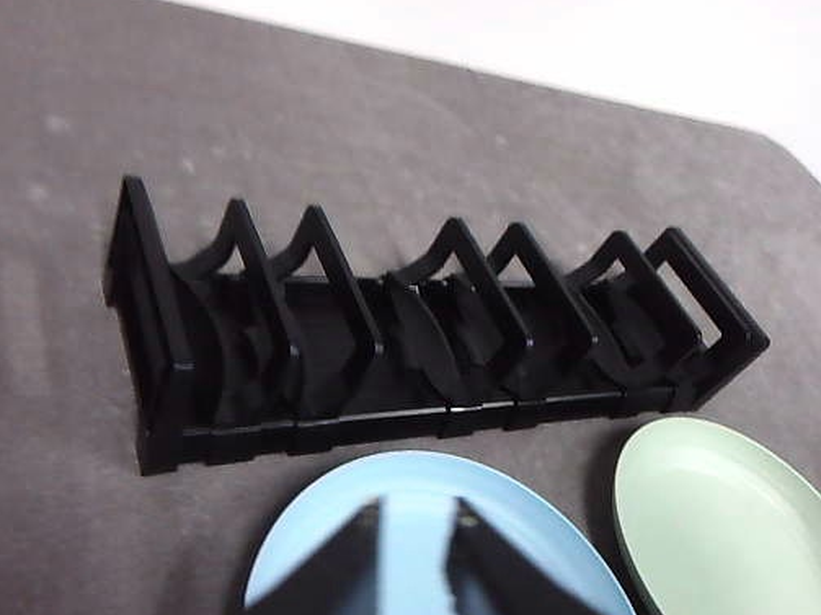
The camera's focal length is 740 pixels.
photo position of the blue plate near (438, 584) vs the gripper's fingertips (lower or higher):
lower
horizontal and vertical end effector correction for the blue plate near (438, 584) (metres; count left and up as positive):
-0.010, -0.156
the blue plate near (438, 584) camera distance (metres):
0.368
